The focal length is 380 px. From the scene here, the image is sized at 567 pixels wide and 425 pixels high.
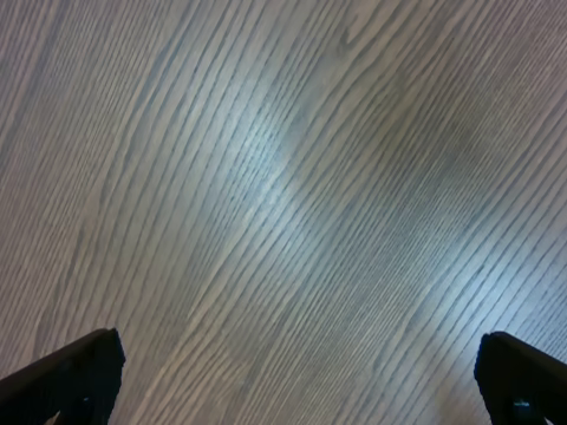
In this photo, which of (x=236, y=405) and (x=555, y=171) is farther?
(x=236, y=405)

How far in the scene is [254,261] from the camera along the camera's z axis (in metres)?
0.334

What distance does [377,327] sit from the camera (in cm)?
33.6

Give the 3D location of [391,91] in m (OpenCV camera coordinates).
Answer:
(0.084, -0.094, 0.293)

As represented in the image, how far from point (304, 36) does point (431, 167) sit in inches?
5.63

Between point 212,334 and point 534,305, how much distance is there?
0.932 ft

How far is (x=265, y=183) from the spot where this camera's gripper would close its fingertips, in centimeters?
23.2

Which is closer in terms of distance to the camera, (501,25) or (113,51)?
(501,25)

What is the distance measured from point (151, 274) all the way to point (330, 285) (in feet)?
0.522

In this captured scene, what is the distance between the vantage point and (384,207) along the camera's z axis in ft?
1.026

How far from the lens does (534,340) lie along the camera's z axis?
1.060 feet

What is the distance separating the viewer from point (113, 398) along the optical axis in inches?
3.71

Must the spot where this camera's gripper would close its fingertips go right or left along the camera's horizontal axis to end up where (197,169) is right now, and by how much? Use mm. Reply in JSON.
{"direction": "left", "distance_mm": 75}

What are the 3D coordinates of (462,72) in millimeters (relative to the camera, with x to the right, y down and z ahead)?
(136, -107, 285)

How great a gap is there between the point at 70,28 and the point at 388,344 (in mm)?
374

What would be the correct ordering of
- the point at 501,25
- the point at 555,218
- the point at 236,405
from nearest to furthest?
the point at 501,25 < the point at 555,218 < the point at 236,405

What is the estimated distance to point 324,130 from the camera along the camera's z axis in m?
0.305

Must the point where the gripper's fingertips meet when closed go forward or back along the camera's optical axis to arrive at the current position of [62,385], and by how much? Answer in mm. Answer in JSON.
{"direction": "back", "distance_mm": 21}

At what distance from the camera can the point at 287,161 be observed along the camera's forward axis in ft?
1.027

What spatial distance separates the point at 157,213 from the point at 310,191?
13.3 cm

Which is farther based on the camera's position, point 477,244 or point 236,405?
point 236,405

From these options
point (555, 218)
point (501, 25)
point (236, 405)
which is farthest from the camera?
point (236, 405)

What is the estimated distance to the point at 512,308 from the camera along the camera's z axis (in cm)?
31.9

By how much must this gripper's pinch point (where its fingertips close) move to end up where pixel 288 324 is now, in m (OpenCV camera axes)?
(0.001, 0.066, 0.249)

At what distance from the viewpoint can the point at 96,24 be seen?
0.306 m

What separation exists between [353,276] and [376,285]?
21mm

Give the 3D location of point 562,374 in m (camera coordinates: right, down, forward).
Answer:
(0.050, 0.029, 0.066)
